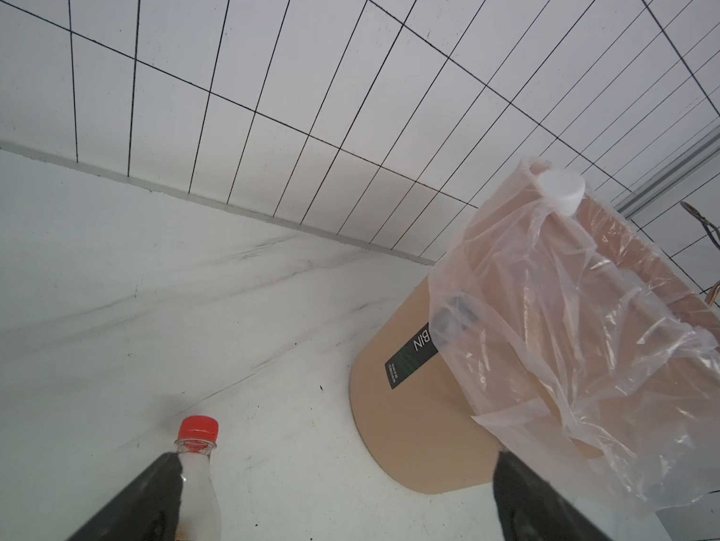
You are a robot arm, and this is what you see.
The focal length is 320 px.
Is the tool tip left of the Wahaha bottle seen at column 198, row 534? No
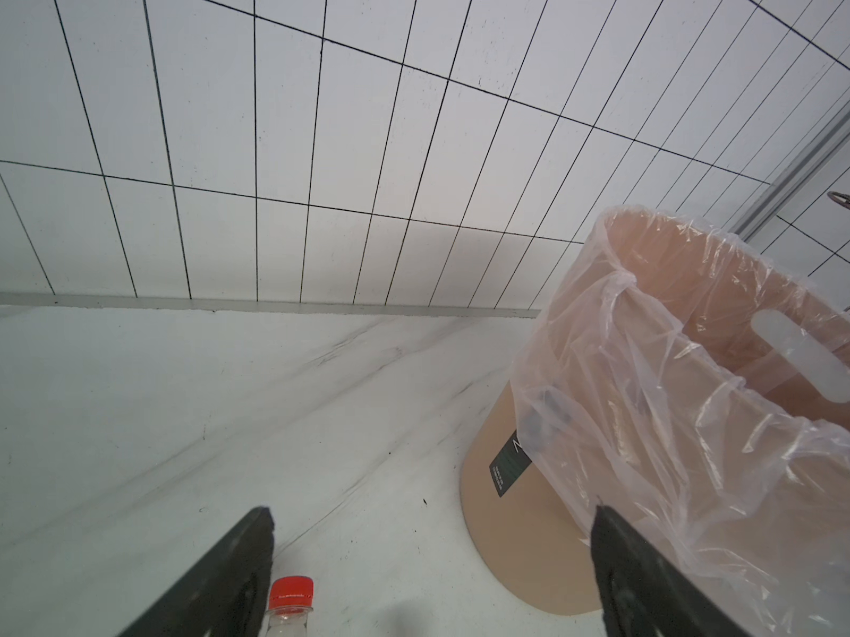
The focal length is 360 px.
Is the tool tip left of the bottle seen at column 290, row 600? No
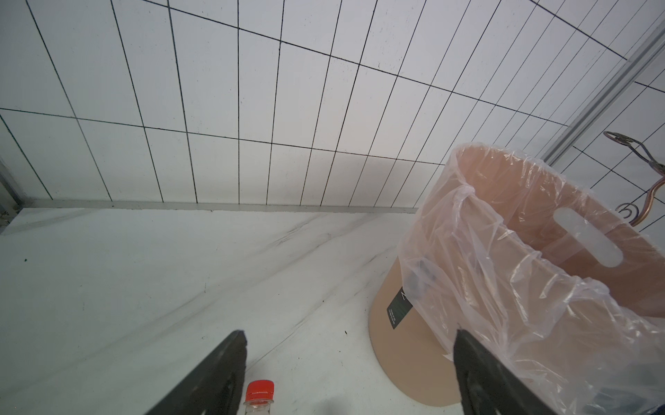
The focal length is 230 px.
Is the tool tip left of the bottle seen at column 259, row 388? No
